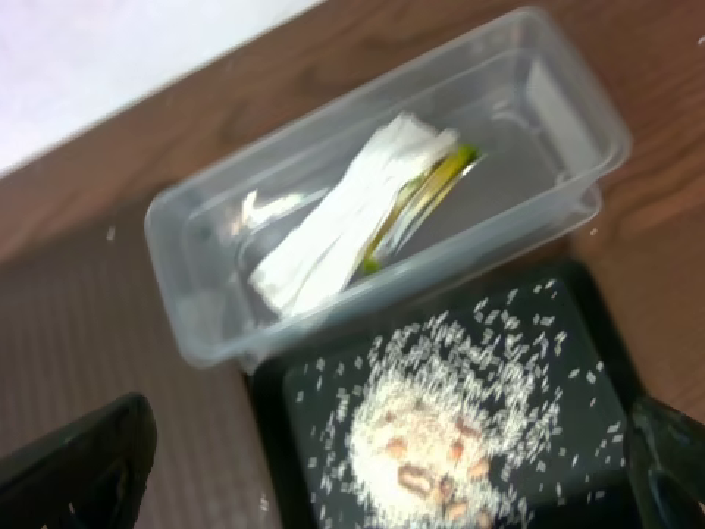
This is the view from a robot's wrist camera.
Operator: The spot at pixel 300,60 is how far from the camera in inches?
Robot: 18.9 in
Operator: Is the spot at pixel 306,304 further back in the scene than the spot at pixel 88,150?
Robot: no
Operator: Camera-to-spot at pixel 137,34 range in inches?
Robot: 17.9 in
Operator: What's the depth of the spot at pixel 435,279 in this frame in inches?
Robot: 15.1 in
